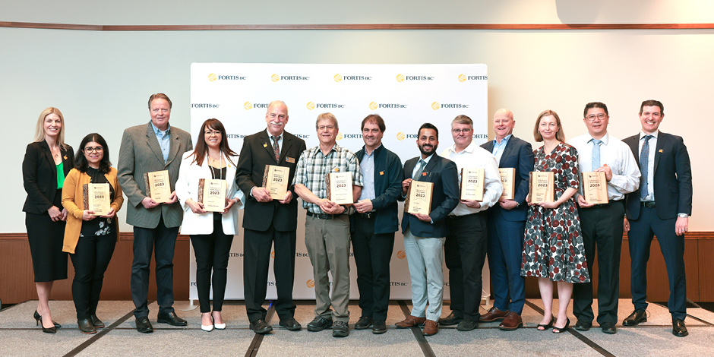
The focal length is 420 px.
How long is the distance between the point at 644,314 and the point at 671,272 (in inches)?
16.2

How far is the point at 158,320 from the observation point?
3.41 metres

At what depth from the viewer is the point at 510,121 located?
3.50m

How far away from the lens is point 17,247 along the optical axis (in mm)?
4410

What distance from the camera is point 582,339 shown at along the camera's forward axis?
3025 mm

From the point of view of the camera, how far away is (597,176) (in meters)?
3.08

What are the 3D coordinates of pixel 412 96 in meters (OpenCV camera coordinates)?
(0.55, -0.82, 4.23)

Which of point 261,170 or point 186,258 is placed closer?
point 261,170

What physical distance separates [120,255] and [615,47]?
578cm

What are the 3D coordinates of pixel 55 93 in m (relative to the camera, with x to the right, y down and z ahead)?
(-3.23, -0.91, 4.54)

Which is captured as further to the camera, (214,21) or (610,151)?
(214,21)

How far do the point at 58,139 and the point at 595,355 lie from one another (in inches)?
167

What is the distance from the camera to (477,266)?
324cm

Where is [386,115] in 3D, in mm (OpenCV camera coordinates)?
(292, -633, 4223)

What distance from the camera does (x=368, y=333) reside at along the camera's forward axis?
317cm

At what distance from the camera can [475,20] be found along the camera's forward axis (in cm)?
465

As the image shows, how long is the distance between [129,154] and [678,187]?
14.2 feet

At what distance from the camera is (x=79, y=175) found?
3248 mm

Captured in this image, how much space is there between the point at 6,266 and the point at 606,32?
685cm

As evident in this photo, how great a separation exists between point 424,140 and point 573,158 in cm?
111

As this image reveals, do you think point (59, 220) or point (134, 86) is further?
point (134, 86)
